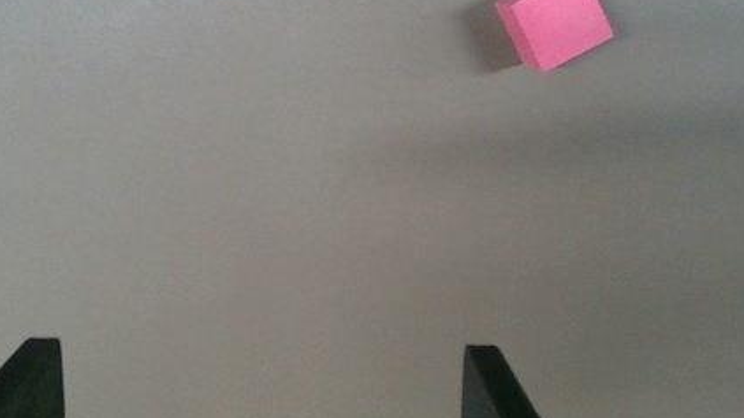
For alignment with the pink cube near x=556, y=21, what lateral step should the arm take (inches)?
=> Right: 8 inches
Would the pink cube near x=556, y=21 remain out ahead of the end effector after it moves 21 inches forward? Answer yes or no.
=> No
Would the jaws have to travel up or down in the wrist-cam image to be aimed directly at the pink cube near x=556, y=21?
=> Up
